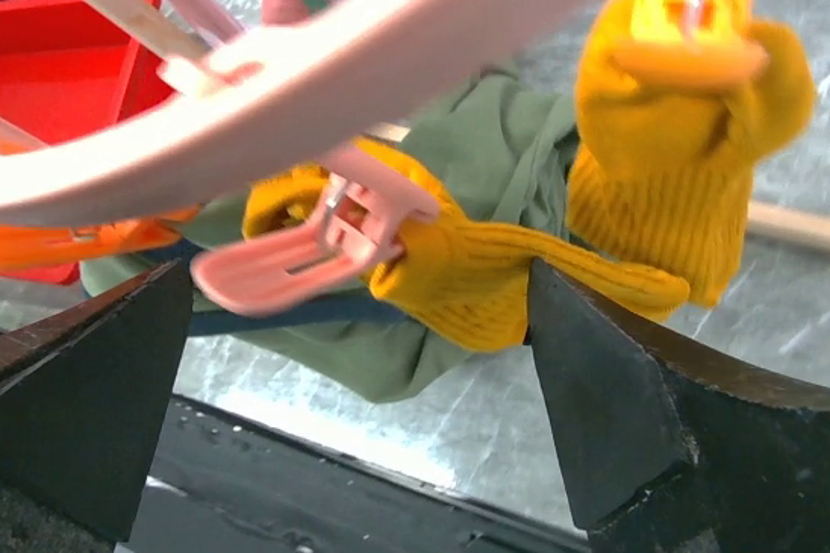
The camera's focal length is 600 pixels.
With col = int(2 * x / width), which index would the mustard sock at pixel (659,187) get, column 0 or column 1? Column 1.
To slide the mustard sock at pixel (659,187) toward the centre of the photo, which side of it should I push, right or left? Right.
